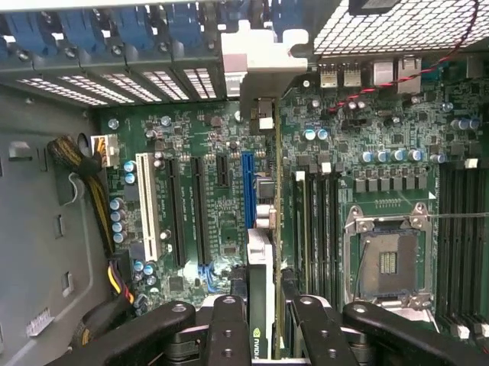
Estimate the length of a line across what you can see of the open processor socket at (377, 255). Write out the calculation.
Actual size ≈ 7.8 cm
Opposite edges: (344, 255), (432, 255)
Size in pixels = 432 - 344 = 88 px
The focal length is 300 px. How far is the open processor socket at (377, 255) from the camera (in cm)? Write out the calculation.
Distance = focal length · actual size / size in pixels = 300 · 7.8 / 88 = 26.6 cm
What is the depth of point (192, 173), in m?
0.242
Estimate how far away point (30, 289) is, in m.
0.161
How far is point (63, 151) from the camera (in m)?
0.174
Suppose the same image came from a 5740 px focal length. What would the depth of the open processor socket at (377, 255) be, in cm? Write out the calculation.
Distance = focal length · actual size / size in pixels = 5740 · 7.8 / 88 = 508.8 cm
